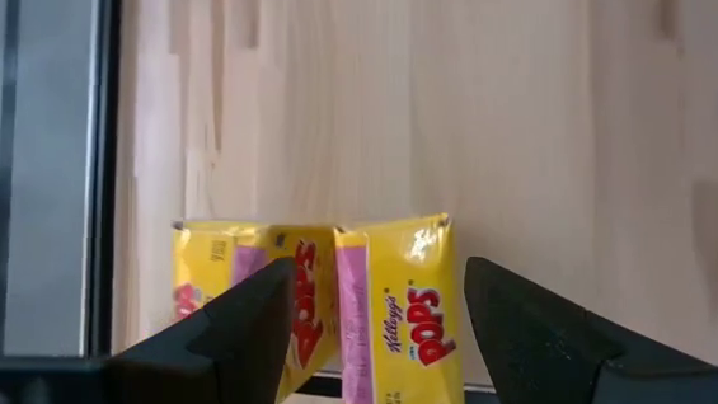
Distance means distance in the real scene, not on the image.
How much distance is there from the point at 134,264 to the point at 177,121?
0.575 ft

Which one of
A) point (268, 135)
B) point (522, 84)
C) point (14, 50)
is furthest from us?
point (14, 50)

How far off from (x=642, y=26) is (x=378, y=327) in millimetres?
399

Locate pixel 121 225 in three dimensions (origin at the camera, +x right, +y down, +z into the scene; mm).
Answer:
(-283, 28, 479)

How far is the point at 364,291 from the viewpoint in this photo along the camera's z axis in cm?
14.3

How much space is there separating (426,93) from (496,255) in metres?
0.112

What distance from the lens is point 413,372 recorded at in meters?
0.137

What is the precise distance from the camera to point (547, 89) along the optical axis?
0.830 ft

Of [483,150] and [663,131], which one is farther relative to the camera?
[663,131]

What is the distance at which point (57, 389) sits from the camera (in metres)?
0.034

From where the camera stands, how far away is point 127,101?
1.603ft

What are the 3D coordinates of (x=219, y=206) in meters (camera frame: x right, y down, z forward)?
(-0.155, 0.005, 0.452)

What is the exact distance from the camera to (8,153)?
51.6 cm

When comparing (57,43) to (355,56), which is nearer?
(355,56)

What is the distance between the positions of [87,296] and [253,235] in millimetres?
424

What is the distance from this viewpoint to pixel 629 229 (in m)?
0.367

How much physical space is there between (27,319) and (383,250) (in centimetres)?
55.9

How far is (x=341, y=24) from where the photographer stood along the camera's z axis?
0.284 meters

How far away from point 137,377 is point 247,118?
43.9cm

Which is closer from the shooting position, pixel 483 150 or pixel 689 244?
pixel 483 150

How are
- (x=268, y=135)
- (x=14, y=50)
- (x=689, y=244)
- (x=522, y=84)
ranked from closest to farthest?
(x=522, y=84) → (x=689, y=244) → (x=268, y=135) → (x=14, y=50)

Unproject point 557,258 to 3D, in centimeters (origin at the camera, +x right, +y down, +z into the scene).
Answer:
(11.7, 3.3, 24.4)

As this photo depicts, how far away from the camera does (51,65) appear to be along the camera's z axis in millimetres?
512
